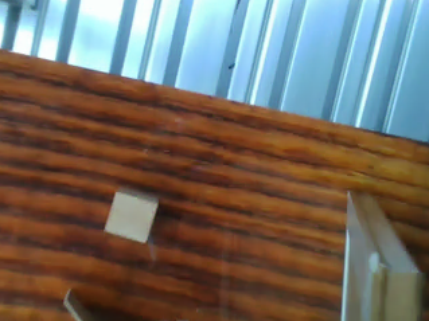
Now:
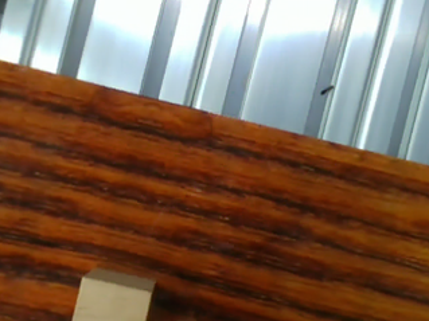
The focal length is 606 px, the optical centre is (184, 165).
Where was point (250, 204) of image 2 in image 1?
[182, 141]
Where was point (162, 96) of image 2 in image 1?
[123, 73]
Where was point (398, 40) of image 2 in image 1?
[274, 34]
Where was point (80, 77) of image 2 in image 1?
[69, 62]
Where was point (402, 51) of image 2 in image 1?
[277, 41]
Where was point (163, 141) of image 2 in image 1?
[125, 103]
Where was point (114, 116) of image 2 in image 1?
[93, 87]
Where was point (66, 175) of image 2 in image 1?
[63, 126]
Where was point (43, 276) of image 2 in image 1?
[52, 190]
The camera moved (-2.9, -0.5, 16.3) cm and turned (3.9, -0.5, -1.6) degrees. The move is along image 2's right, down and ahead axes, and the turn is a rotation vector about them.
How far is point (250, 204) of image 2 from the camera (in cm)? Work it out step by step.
Same point in image 1: (182, 141)
Lens distortion: small
Corrected for the turn = (182, 141) rotated by (-3.9, 0.5, 1.6) degrees = (187, 182)
Parallax in x = 187 − 250 = -63 px
Pixels from centre = 187 − 184 = 3 px
Depth = (focal length × move right − pixels from centre × move ahead) ÷ parallax = (606 × (-2.9) − 3 × 16.3) ÷ (-63) = (-1757.4 − 48.9) ÷ (-63) = -1806.3 ÷ (-63) = 28.7 cm
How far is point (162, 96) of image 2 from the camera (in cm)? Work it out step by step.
Same point in image 1: (123, 73)
Lens distortion: small
Corrected for the turn = (123, 73) rotated by (-3.9, 0.5, 1.6) degrees = (131, 113)
Parallax in x = 131 − 162 = -31 px
Pixels from centre = 131 − 184 = -53 px
Depth = (focal length × move right − pixels from centre × move ahead) ÷ parallax = (606 × (-2.9) − (-53) × 16.3) ÷ (-31) = (-1757.4 − (-863.9)) ÷ (-31) = -893.5 ÷ (-31) = 28.8 cm
